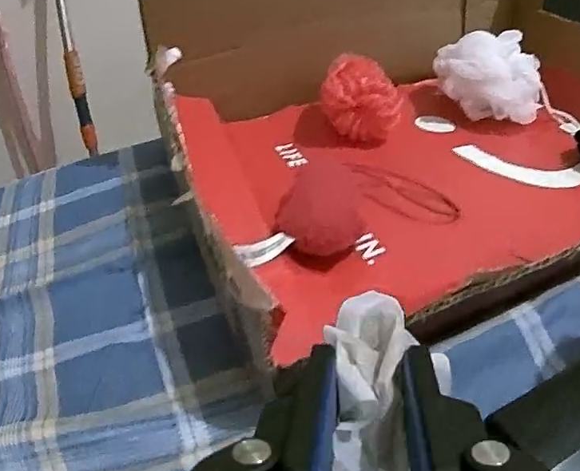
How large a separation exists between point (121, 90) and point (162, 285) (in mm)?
1042

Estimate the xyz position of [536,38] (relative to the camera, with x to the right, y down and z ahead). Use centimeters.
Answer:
(23.4, -19.5, 40.7)

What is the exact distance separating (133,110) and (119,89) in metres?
0.07

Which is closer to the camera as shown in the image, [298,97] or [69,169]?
[69,169]

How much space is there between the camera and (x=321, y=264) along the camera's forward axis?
0.25m

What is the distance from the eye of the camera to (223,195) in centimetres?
26.8

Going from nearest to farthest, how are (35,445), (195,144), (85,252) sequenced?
(35,445)
(85,252)
(195,144)

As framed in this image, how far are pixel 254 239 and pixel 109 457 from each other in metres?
0.12

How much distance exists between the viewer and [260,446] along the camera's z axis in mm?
81

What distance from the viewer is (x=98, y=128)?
3.877ft

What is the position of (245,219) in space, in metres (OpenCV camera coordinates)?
(-0.023, -0.008, 0.256)

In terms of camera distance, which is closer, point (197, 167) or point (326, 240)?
point (326, 240)

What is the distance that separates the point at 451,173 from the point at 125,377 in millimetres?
233

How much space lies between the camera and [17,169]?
45.20 inches

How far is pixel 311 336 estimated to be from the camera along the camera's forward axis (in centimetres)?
19.5

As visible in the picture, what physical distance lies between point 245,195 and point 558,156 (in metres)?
0.23

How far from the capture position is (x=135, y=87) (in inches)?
45.60

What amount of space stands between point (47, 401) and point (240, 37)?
282mm

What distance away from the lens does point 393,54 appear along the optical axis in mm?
408

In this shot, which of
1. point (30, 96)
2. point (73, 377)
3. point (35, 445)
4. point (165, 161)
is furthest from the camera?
point (30, 96)

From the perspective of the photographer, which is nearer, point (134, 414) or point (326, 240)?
point (134, 414)

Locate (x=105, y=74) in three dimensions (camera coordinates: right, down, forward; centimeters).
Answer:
(-46.8, -39.0, 110.9)

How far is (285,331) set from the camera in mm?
188
